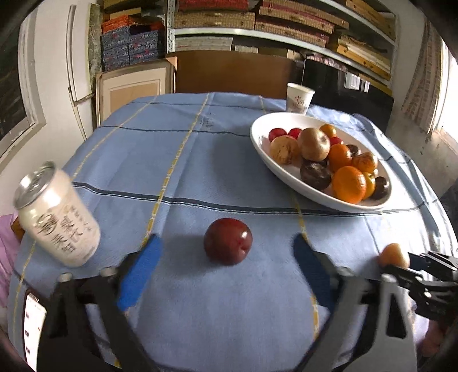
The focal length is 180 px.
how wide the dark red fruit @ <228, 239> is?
3.7 cm
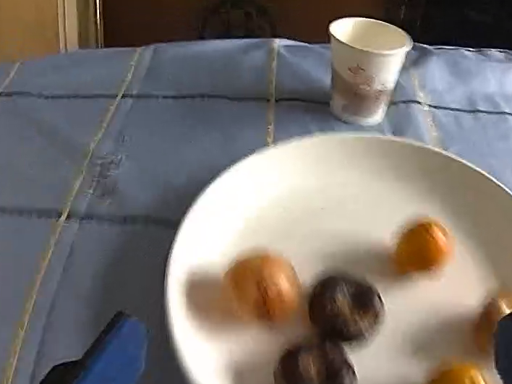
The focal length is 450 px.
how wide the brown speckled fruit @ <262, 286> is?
4.2 cm
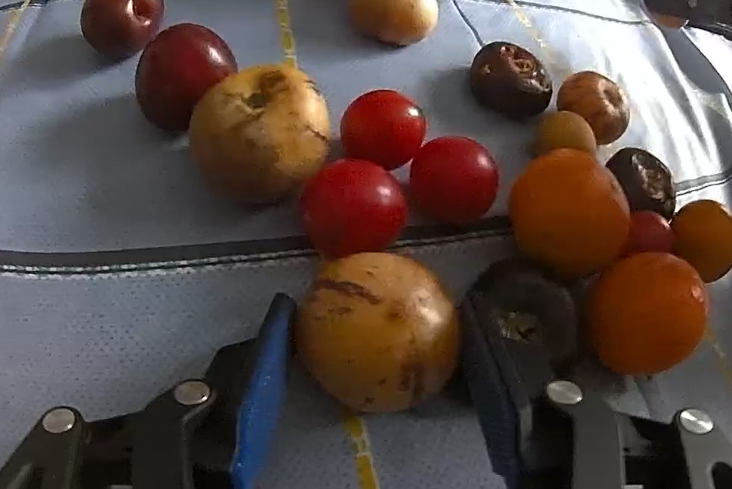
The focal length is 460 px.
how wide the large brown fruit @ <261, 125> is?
4.4 cm
